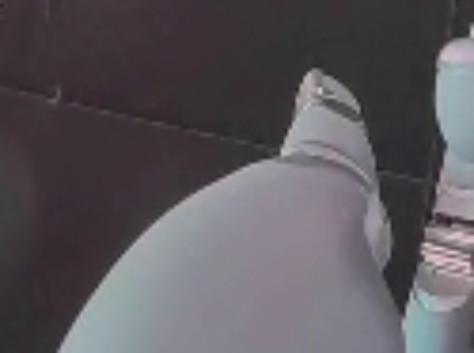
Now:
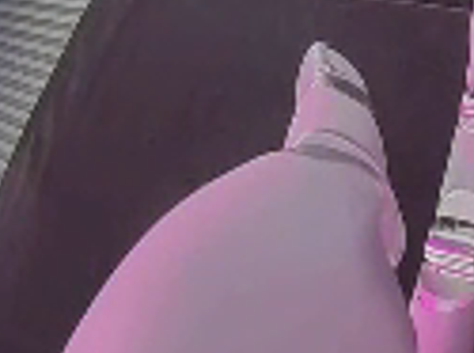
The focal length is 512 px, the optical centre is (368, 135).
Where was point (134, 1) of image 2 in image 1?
out of view
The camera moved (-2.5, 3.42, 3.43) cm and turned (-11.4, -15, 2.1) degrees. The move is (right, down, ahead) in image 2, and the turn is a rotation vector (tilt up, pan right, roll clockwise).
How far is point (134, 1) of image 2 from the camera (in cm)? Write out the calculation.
In image 1: out of view, so can't triangulate
Depth ≈ 112.1 cm
